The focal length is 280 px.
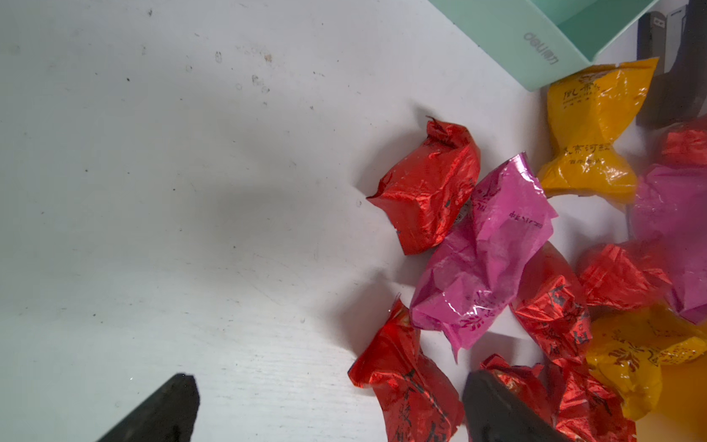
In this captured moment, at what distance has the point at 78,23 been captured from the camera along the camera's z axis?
13.1 cm

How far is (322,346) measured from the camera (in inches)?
6.90

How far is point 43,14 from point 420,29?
0.695 feet

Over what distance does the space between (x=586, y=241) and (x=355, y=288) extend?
22.4cm

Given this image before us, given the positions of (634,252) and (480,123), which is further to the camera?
(634,252)

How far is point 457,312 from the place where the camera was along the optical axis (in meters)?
0.164

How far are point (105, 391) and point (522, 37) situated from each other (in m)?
0.319

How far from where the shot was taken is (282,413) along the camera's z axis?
16.6 centimetres

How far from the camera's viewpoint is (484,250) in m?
0.177

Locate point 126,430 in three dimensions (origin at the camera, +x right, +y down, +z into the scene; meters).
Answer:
(-0.055, 0.047, 0.064)

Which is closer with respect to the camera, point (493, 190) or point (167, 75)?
point (167, 75)

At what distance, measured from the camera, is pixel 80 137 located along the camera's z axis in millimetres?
131

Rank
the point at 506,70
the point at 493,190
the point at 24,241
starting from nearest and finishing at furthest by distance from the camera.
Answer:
the point at 24,241 → the point at 493,190 → the point at 506,70

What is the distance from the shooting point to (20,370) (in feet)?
0.397

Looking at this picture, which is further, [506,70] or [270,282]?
[506,70]

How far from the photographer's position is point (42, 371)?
4.88 inches

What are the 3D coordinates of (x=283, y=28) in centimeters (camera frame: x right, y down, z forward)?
(-4.3, -10.8, 16.8)

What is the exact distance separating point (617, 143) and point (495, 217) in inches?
7.82

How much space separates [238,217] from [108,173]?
0.215 ft

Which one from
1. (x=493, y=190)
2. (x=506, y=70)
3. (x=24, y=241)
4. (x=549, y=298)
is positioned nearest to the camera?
(x=24, y=241)

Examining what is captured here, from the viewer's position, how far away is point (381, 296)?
0.190m

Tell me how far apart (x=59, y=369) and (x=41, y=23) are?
0.511 feet

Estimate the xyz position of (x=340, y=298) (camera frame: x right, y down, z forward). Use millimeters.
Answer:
(-9, 47, 180)
